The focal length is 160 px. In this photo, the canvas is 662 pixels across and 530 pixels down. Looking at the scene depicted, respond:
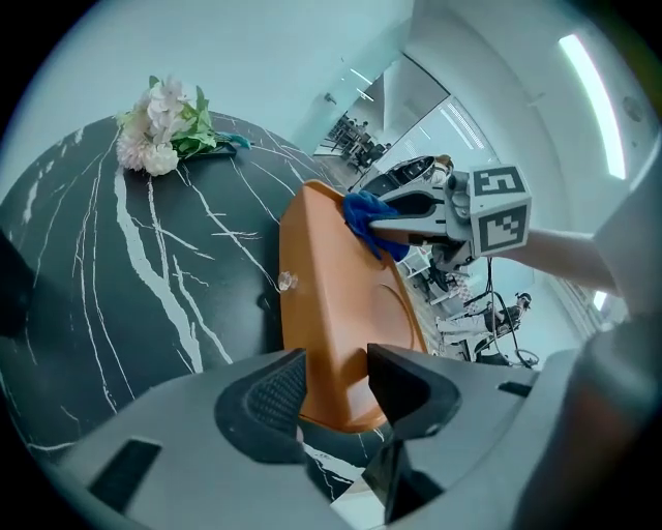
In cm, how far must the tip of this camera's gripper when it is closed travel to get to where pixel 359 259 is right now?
8.7

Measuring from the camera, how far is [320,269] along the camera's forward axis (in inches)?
4.98

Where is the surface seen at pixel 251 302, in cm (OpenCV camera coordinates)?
(-8.0, 3.5, 14.0)

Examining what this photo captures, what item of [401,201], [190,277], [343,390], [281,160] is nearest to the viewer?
[343,390]

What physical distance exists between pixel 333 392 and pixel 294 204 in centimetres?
19.1

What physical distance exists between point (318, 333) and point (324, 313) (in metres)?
0.015

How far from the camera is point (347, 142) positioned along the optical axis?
3.479 metres

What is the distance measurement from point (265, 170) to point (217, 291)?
0.263 m

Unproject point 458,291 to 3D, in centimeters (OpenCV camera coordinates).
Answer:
(225.6, 43.4, 236.3)

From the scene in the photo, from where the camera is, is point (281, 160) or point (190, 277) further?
point (281, 160)

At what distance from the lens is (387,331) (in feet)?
0.411

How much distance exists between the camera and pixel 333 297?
4.48 inches

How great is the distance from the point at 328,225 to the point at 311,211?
0.022m

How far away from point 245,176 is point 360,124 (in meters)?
4.655

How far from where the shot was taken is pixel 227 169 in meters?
0.203

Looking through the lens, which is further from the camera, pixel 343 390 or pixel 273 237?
pixel 273 237

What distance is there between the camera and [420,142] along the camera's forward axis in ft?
5.833

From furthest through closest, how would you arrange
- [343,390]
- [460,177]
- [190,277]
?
[460,177], [190,277], [343,390]

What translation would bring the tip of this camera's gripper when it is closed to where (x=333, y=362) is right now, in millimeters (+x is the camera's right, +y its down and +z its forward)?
(-8, 12, -14)

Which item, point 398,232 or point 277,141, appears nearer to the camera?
point 398,232

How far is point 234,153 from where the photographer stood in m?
0.226

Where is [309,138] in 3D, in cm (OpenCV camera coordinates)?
(-33.4, -179.5, 178.5)

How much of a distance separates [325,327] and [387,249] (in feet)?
0.544

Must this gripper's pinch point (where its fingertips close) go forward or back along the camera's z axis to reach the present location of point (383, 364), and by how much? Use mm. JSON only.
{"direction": "back", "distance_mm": 32}

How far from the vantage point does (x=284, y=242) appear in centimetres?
17.1

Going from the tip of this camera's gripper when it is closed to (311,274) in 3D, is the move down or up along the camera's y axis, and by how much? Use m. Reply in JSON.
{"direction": "up", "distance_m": 0.047}

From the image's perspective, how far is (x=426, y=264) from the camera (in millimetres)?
2333
